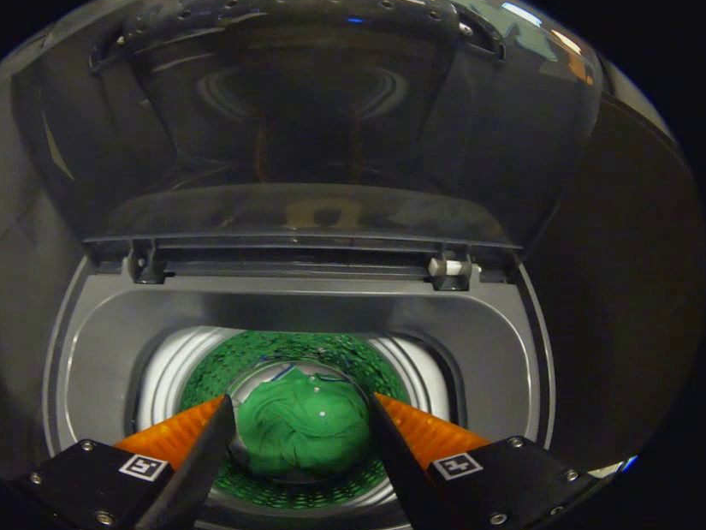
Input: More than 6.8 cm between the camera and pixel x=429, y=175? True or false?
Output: True
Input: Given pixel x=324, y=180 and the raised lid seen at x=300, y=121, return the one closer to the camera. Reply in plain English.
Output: The raised lid seen at x=300, y=121 is closest.
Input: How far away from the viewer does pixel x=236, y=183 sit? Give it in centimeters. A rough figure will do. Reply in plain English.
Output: Roughly 15 cm from the viewpoint.
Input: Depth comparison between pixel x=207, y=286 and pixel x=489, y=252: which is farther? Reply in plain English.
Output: The farther one is pixel x=489, y=252.
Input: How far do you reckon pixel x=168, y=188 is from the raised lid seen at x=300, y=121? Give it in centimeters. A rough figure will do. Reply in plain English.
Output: That's roughly 9 cm.
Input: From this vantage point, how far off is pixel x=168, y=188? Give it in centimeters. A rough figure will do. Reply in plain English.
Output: It's about 14 cm away.
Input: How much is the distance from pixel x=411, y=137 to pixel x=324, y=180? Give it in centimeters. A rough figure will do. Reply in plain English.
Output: roughly 6 cm
